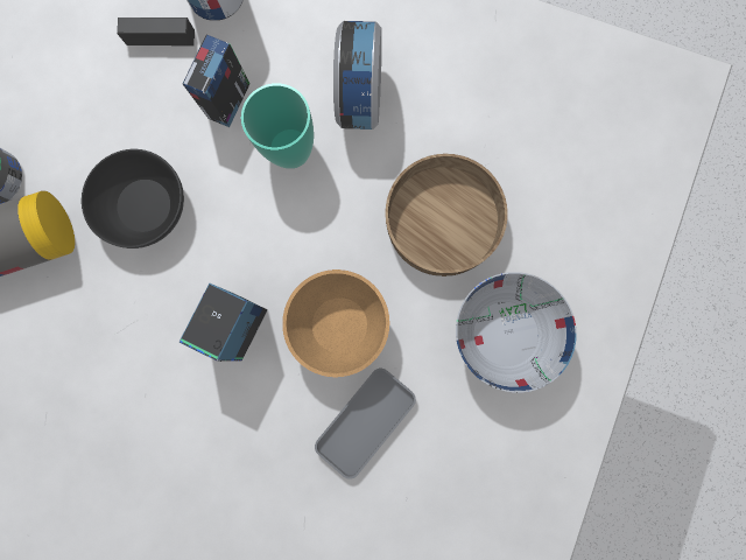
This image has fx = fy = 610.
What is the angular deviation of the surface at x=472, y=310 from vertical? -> 32 deg
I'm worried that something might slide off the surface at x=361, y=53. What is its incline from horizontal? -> 1 deg
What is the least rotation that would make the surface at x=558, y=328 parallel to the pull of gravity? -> 26 deg
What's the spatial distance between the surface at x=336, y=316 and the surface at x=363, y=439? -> 4 inches
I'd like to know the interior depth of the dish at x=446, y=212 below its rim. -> 1 inch
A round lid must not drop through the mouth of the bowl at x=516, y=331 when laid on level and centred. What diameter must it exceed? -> 4 inches
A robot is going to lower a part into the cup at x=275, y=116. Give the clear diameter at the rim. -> 2 inches
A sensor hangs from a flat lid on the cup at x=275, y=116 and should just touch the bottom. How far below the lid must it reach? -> 3 inches
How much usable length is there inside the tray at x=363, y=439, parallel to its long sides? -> 3 inches
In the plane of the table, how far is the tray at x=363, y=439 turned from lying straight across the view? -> 50 deg
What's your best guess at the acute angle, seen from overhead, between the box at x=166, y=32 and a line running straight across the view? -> 1 deg
